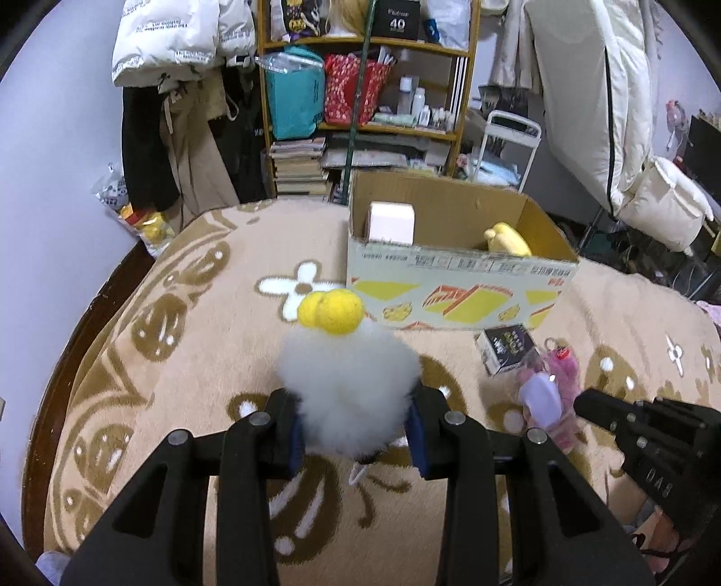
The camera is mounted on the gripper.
Operator: Does the spot at pixel x=267, y=161 lie farther from the camera than the spot at pixel x=303, y=367? Reply YES or NO.
Robot: YES
Operator: please estimate depth for the spot at pixel x=322, y=132
Robot: approx. 0.884m
Operator: Report the depth value at the spot at pixel x=472, y=431.
Robot: approx. 0.070m
Operator: Find the real distance, not the image one, between the spot at pixel x=267, y=161 and the spot at pixel x=581, y=232.
Robot: approx. 1.714m
